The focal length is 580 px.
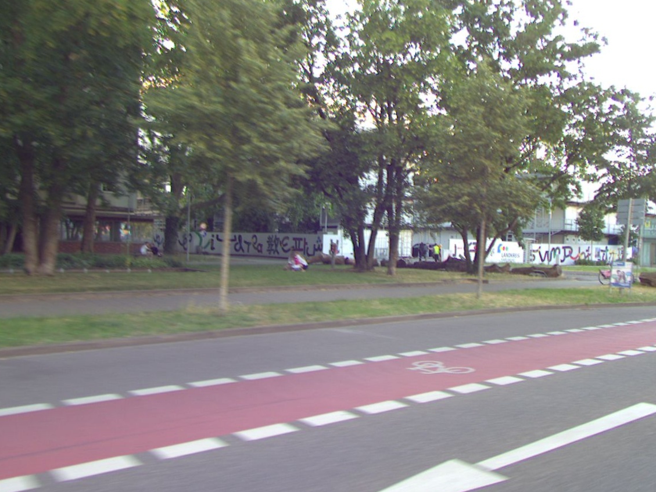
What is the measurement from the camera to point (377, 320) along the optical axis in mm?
12738

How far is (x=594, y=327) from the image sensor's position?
12.1 meters

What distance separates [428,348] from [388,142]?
42.0ft

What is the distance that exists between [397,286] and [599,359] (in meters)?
12.5

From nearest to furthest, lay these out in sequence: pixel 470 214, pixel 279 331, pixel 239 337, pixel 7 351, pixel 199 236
pixel 7 351
pixel 239 337
pixel 279 331
pixel 470 214
pixel 199 236

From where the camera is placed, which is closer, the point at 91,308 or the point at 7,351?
the point at 7,351

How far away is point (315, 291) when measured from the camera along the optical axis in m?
17.7

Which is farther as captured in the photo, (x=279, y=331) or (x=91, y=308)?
(x=91, y=308)

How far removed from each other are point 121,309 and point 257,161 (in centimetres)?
426

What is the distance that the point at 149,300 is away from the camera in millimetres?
14273

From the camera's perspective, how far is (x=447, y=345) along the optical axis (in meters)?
9.48

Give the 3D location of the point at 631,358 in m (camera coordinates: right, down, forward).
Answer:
(4.44, 1.59, 8.52)

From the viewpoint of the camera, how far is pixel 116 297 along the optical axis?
14.6m

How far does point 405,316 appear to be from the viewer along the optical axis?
43.7 ft

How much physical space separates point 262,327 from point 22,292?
21.5ft

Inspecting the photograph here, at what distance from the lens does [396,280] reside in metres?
21.4

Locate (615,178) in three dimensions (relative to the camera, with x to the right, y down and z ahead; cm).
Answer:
(1175, -264, 2388)

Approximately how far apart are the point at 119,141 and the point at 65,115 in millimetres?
2447

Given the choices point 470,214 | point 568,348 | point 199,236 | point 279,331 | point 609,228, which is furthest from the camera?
point 609,228

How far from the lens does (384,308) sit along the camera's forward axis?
46.5ft

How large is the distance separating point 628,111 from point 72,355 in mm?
23628

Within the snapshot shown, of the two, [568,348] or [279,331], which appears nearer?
[568,348]

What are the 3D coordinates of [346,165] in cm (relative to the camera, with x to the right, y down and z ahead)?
(77, -339, 2517)
